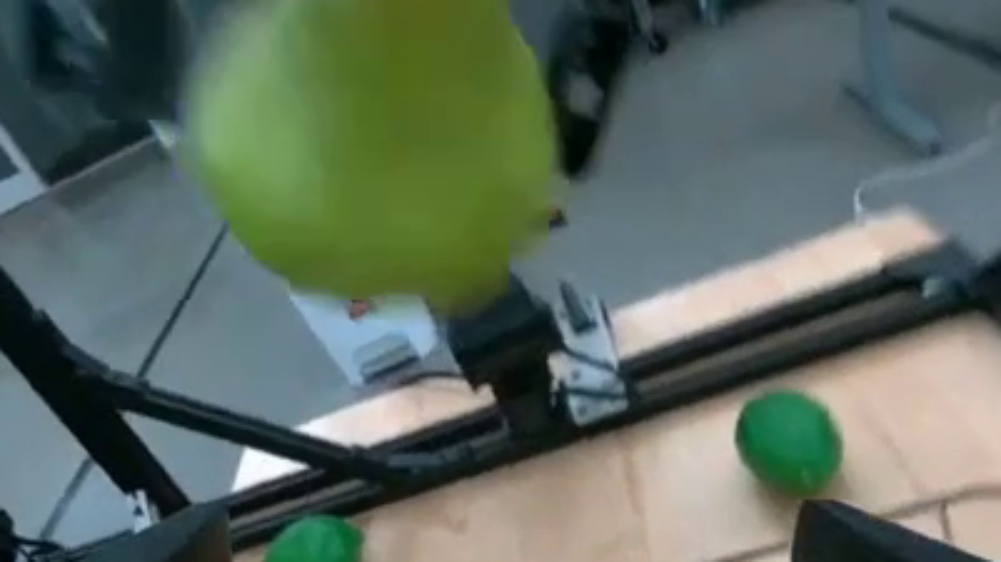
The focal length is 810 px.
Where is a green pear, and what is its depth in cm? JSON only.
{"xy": [370, 138], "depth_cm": 15.0}
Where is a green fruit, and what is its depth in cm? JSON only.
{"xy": [787, 435], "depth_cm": 54.0}
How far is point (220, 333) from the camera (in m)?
3.518
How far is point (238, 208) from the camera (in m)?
0.162
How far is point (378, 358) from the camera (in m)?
2.655
